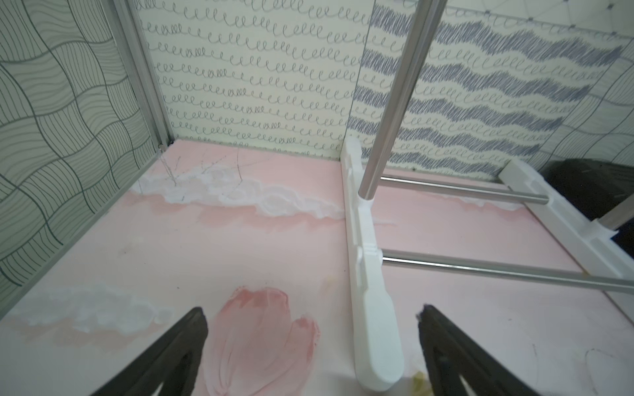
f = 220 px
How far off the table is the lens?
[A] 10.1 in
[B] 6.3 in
[A] 10.1 in
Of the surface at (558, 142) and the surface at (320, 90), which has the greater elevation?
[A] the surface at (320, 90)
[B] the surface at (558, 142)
[A] the surface at (320, 90)
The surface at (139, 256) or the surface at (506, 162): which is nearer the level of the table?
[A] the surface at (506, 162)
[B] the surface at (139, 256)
[B] the surface at (139, 256)
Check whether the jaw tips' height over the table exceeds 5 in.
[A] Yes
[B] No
[A] Yes
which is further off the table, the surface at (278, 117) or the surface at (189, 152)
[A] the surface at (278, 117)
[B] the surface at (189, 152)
[A] the surface at (278, 117)
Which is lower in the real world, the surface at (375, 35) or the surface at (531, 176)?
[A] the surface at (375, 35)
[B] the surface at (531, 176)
[B] the surface at (531, 176)
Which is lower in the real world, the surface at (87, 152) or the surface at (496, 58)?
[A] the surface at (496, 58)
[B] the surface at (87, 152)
[B] the surface at (87, 152)
